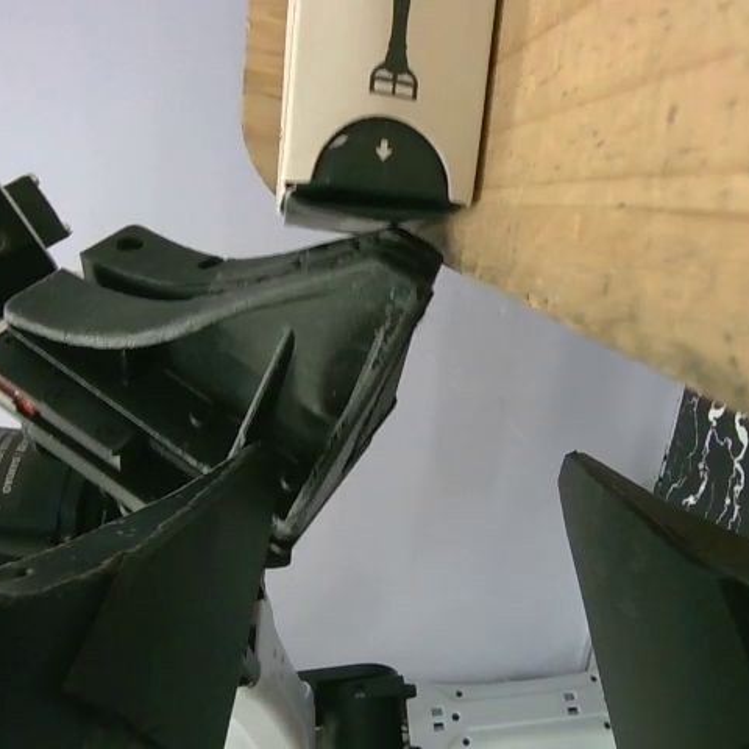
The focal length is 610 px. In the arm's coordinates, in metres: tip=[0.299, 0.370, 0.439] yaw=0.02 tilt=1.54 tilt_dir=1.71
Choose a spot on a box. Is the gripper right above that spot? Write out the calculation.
Box: pixel (384, 89)
Going straight down, the gripper lands at: (409, 460)
Offset right in the image ≈ 0.078 m, ignoring height (the point only appears left of the landing spot because of the viewpoint)
Offset up in the image ≈ 0.026 m
Image right, in the arm's axes = (cos(yaw), sin(yaw)) = (cos(0.02), sin(0.02)) = (1.000, 0.020)
Image up, in the arm's axes = (-sin(yaw), cos(yaw)) = (-0.020, 1.000)
Move = offset right × image right + offset up × image up = 0.078 × (1.000, 0.020) + 0.026 × (-0.020, 1.000) = (0.077, 0.028) m
Goal = tip + move = (0.299, 0.370) + (0.077, 0.028) = (0.376, 0.398) m
Distance to move = √(0.077² + 0.028²) = 0.082 m
Lined up (within 0.02 m)? 0.082 ≥ 0.02, so no
